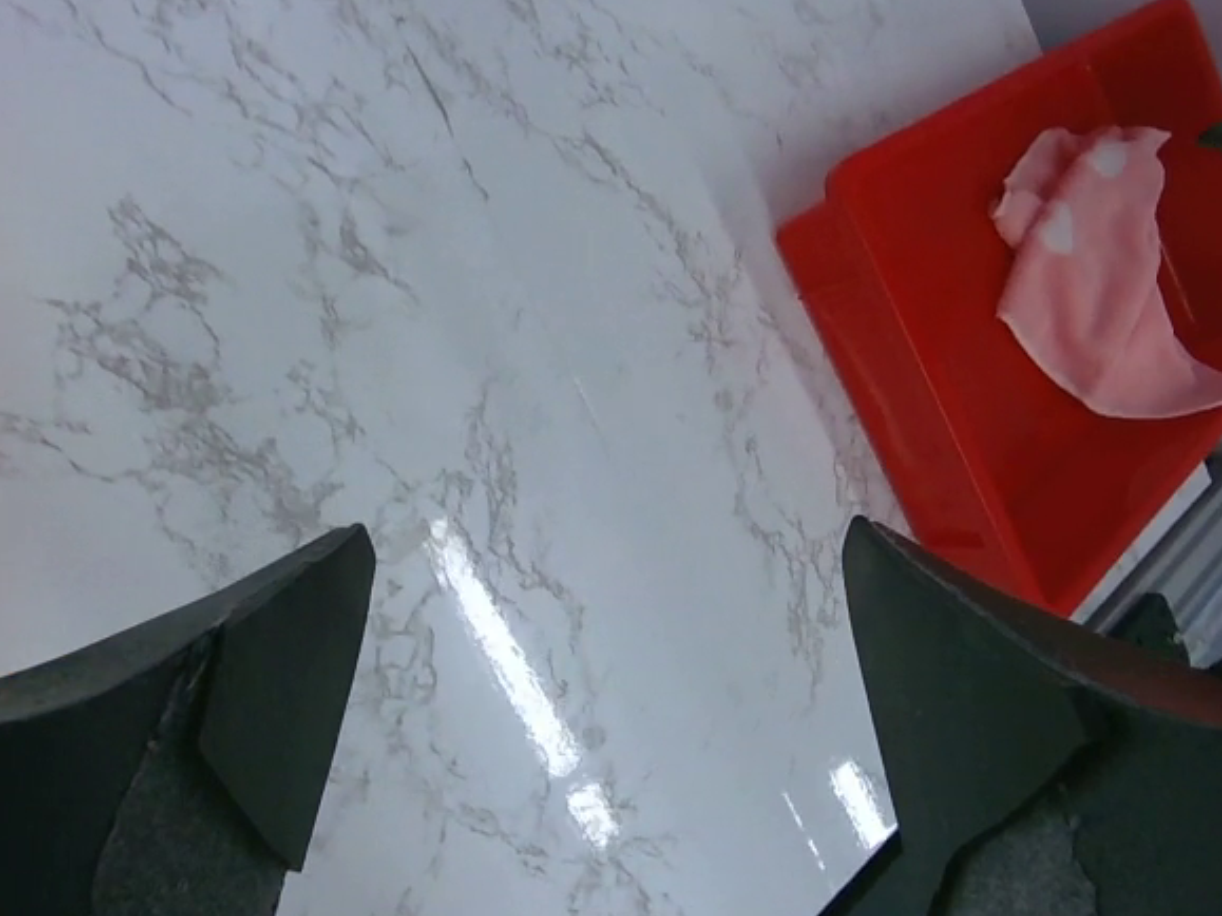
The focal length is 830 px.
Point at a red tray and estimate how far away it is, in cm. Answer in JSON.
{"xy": [1028, 488], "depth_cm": 57.5}
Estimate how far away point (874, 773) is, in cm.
49.3
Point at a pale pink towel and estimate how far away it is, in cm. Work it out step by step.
Pixel: (1085, 309)
Edges: (1049, 129), (1149, 417)
Size in the image = sqrt((1149 - 1049)^2 + (417 - 129)^2) = 305 px
Real size: about 23.0 cm
Depth = focal length * real size / size in the image = 830 * 23.0 / 305 = 62.6 cm
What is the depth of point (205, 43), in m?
0.361
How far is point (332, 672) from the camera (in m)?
0.127
